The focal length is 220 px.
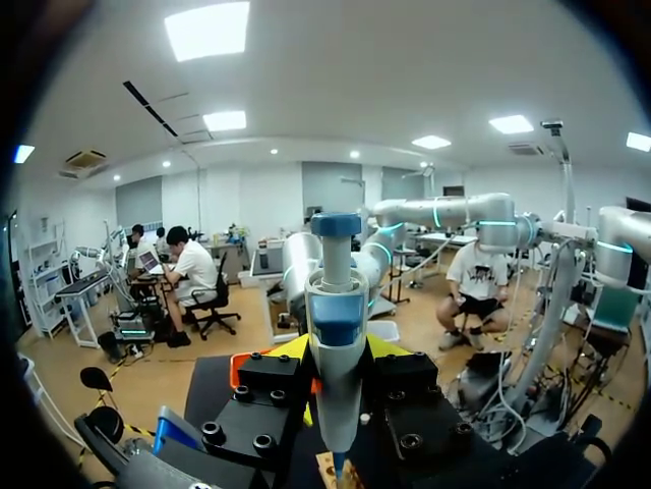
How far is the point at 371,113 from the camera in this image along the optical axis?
104.23 inches

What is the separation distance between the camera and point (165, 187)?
3900 millimetres

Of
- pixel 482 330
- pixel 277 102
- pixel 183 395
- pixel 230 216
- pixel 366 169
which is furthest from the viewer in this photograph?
pixel 366 169

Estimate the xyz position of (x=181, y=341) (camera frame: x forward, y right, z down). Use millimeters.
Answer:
(1720, -1627, 920)

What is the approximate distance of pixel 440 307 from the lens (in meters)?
1.662

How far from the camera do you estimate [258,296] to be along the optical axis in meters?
3.144

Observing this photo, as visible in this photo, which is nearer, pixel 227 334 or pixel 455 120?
pixel 227 334

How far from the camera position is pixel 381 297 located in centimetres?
278.5

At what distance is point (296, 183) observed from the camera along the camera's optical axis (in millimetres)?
5217

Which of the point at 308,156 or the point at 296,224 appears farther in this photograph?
the point at 296,224

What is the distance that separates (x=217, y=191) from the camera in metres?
4.219

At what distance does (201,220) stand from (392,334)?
4.841 meters

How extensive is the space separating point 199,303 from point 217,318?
352 millimetres

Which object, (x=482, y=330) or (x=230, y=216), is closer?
(x=482, y=330)

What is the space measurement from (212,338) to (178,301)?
0.550m

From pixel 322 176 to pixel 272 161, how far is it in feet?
4.611

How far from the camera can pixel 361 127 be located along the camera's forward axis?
325.0cm

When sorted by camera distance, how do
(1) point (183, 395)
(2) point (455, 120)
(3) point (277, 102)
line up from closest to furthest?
(1) point (183, 395), (3) point (277, 102), (2) point (455, 120)

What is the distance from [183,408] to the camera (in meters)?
0.976

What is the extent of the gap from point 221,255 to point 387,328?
3.055 m

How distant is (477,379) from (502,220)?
986 millimetres

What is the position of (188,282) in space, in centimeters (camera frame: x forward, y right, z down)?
(193.6, -158.8, 30.3)

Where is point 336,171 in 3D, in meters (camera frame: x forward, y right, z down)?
(5.570, 0.019, -2.251)
